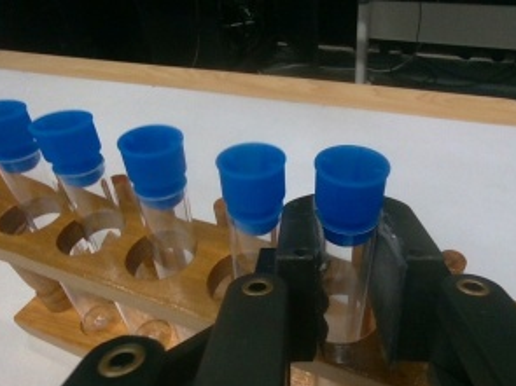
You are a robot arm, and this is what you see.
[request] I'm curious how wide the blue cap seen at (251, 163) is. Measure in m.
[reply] 0.013 m, roughly.
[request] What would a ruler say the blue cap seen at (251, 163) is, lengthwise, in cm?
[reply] I'd say 1.8 cm.
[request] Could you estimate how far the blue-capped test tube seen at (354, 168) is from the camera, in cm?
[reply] Close to 7.2 cm.
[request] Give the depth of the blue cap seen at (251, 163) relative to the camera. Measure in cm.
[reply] Depth: 7.6 cm.
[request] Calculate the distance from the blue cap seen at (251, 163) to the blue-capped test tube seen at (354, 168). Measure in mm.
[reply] Looks like 21 mm.
